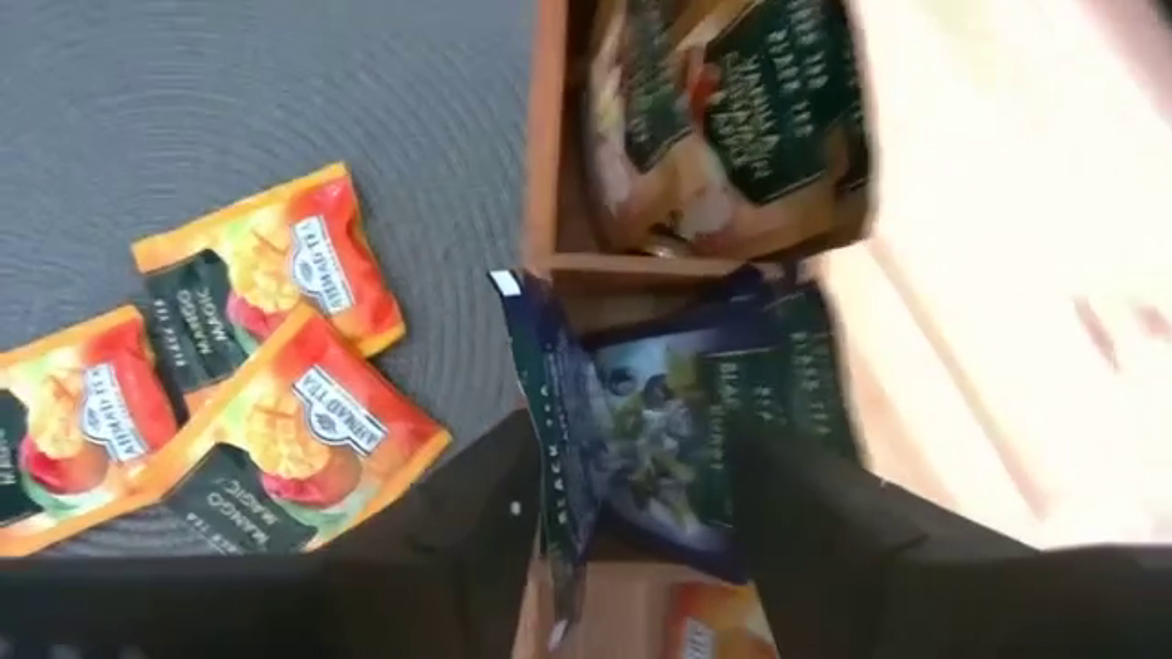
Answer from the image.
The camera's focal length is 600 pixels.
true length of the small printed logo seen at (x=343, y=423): 0.032 metres
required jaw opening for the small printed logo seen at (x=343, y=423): 0.017 metres
